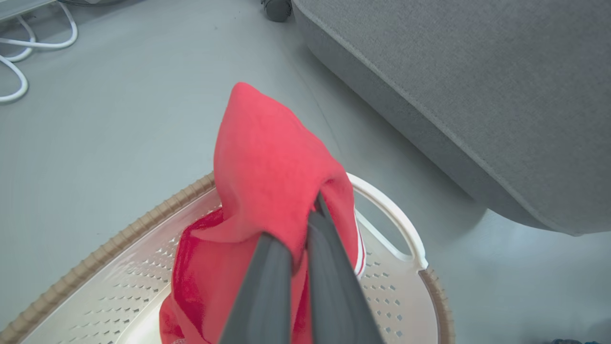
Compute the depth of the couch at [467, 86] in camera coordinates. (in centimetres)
Roughly 25.9 centimeters
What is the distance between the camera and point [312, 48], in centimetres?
Roughly 41.9 centimeters
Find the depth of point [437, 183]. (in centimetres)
Roughly 41.9 centimeters
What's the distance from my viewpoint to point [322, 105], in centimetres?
Roughly 44.0 centimeters
